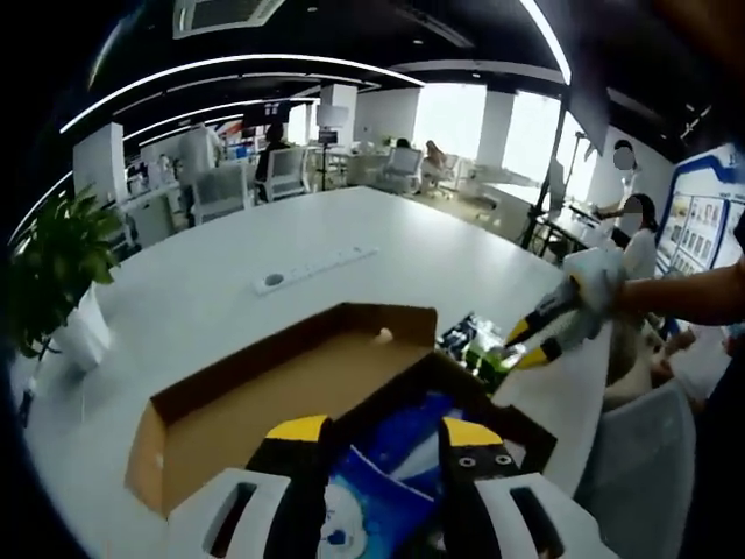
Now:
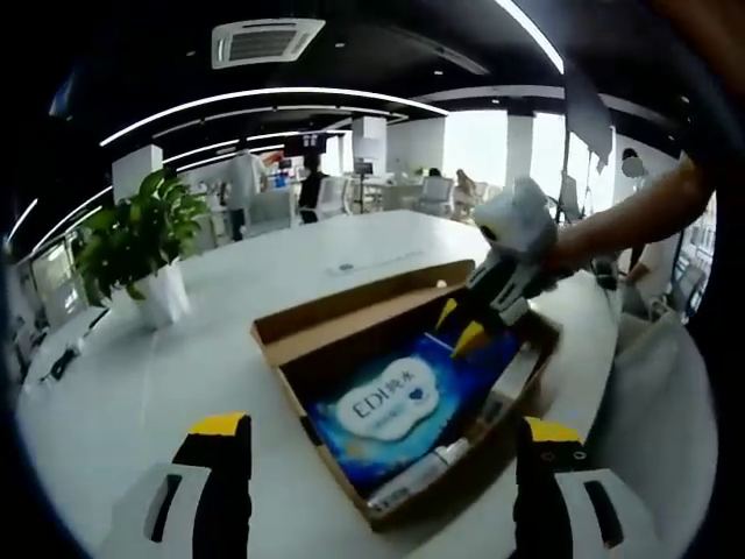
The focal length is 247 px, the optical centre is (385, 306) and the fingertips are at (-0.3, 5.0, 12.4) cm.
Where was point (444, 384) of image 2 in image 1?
[374, 519]
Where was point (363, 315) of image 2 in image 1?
[283, 384]
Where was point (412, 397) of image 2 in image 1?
[331, 541]
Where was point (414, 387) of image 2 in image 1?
[334, 527]
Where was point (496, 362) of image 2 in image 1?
[443, 482]
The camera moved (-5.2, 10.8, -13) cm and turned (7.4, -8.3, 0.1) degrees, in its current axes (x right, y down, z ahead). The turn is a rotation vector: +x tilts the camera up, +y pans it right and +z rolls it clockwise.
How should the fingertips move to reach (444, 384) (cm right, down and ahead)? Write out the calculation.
Match in image 1: (374, 519)
Lens distortion: too large to triangulate
Depth ≈ 24.7 cm
Right of the camera ≈ 6.2 cm
Down from the camera ≈ 8.3 cm
From the fingertips = (right, down, depth) - fingertips = (6.2, 8.3, 24.7) - (-0.3, 5.0, 12.4) = (6.5, 3.3, 12.3) cm
Would closing now pinch that exact spot? no
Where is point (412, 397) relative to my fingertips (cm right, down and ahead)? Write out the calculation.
Match in image 1: (331, 541)
Lens distortion: too large to triangulate
Depth ≈ 23.6 cm
Right of the camera ≈ 2.7 cm
Down from the camera ≈ 9.2 cm
From the fingertips = (right, down, depth) - fingertips = (2.7, 9.2, 23.6) - (-0.3, 5.0, 12.4) = (3.0, 4.2, 11.2) cm
Would closing now pinch that exact spot? no
